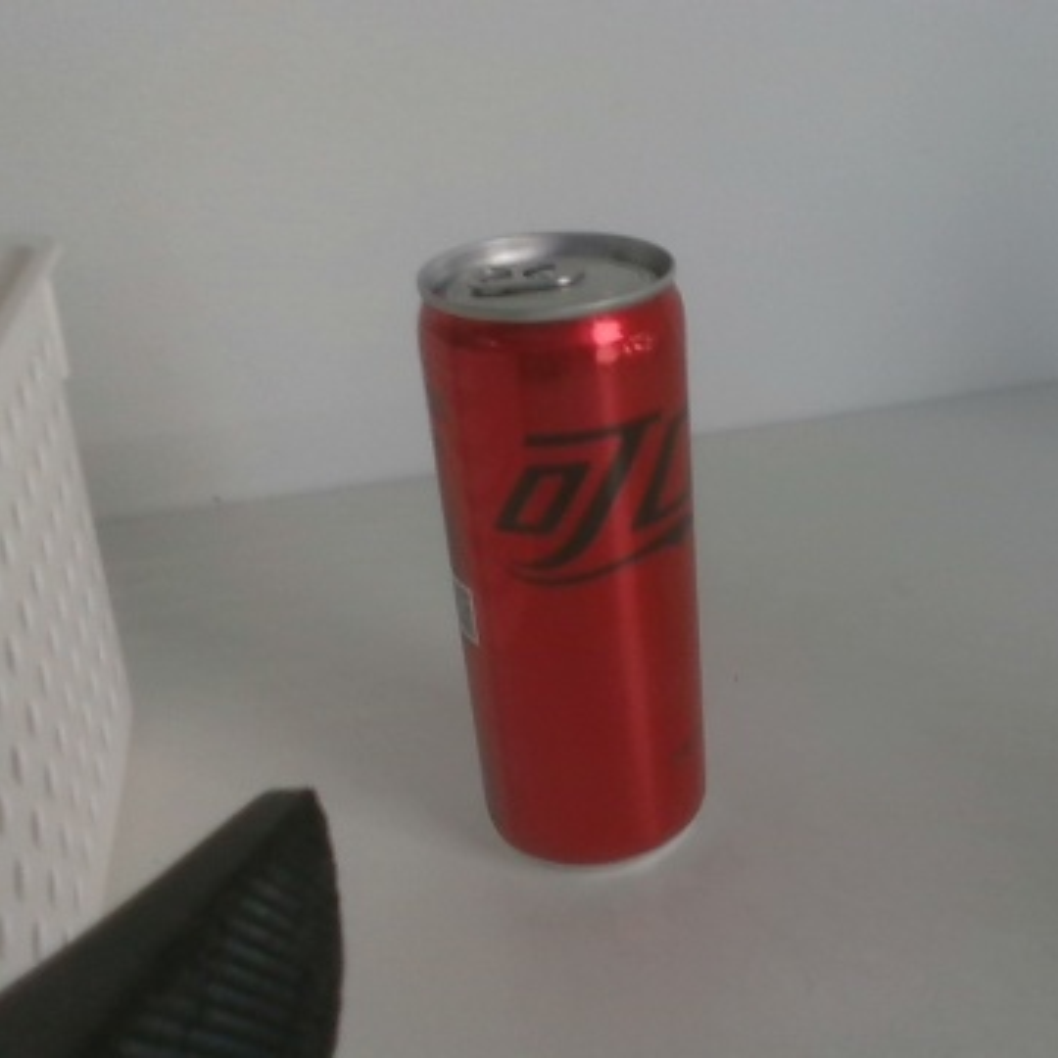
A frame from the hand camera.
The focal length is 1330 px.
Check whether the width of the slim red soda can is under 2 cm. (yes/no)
no
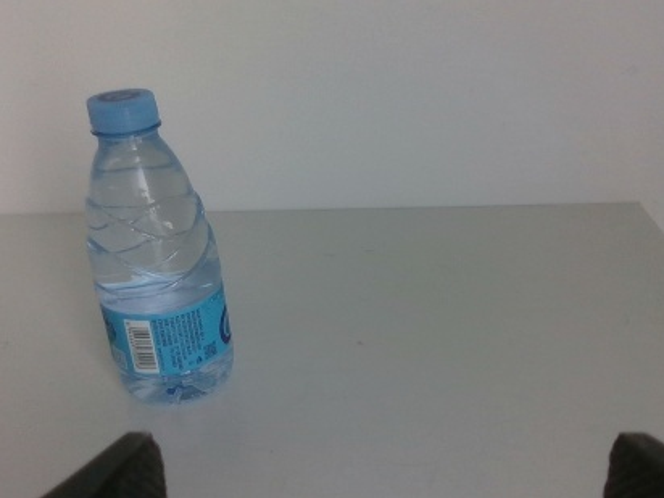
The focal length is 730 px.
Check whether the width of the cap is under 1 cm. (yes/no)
no
